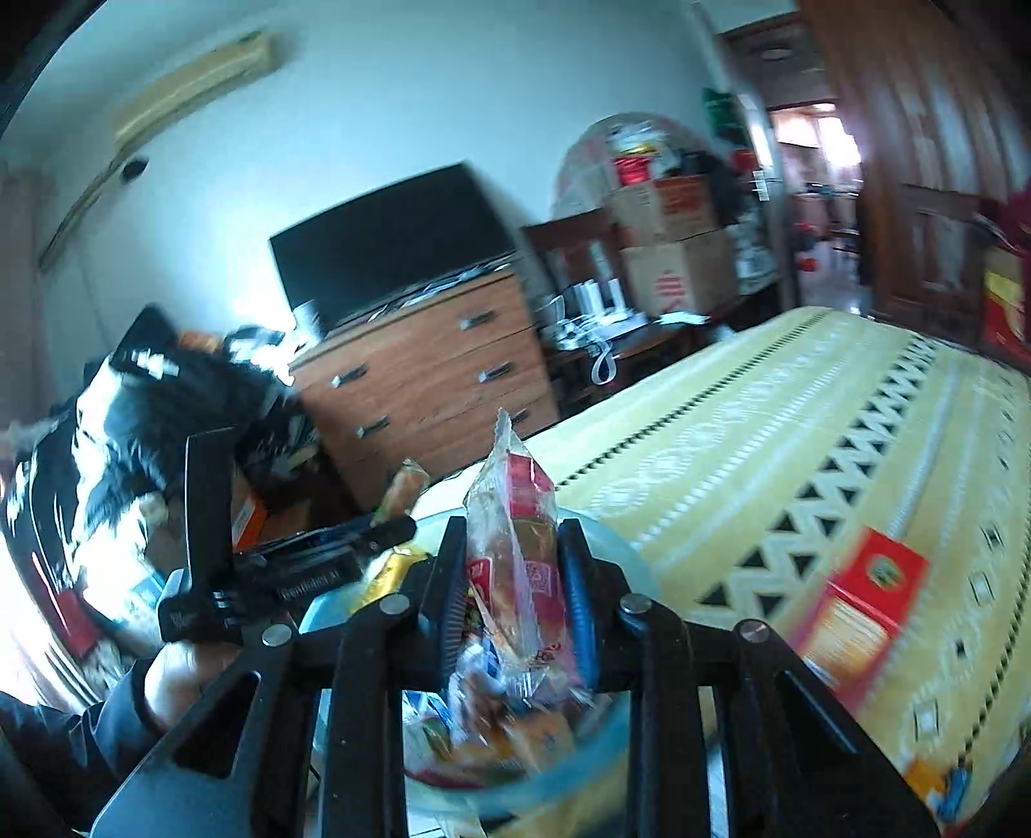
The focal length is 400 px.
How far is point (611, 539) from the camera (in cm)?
36.2
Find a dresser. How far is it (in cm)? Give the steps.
Pixel: (417, 382)
Endpoints: (321, 435), (537, 337)
Apparent size = sqrt((537 - 321)**2 + (435 - 337)**2) = 237 px
True size ~ 76.0 cm
Depth = focal length * true size / apparent size = 400 * 76.0 / 237 = 128.3 cm
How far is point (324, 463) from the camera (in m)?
1.192
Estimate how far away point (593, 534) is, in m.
0.375
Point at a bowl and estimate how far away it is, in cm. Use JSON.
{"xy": [592, 755], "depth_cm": 19.0}
